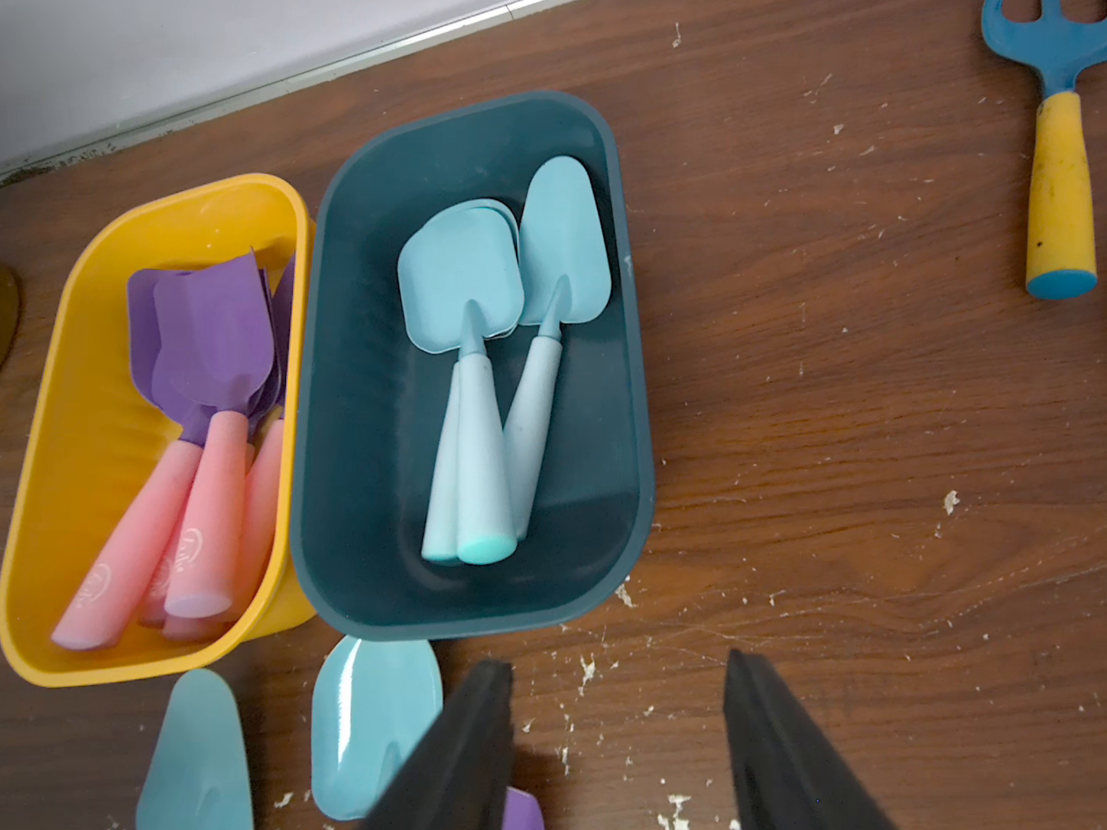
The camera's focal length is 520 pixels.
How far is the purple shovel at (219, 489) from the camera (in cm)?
30.4
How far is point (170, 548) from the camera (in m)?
0.294
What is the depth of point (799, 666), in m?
0.237
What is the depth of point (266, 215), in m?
0.312
